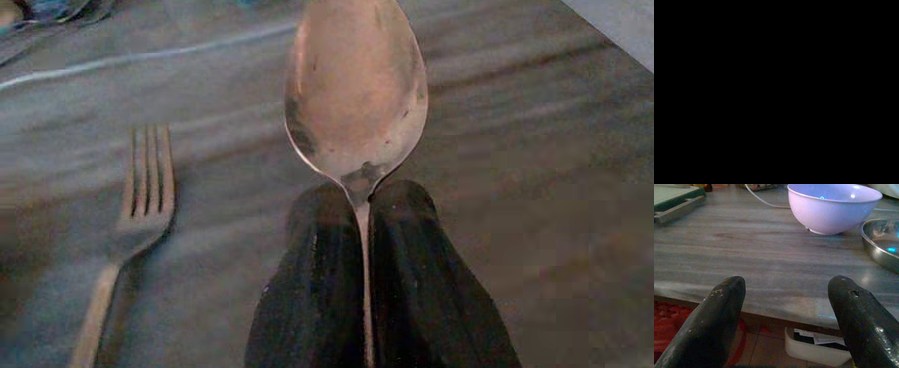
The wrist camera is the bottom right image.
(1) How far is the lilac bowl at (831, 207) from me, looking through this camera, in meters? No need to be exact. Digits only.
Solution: 0.21
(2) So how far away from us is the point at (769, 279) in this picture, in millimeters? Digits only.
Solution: 191
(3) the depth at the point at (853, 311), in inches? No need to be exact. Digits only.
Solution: 3
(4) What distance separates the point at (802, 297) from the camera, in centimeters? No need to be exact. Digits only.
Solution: 17
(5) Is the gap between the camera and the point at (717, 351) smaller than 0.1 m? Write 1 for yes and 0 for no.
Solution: 1
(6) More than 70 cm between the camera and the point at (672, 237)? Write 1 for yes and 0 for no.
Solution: 0
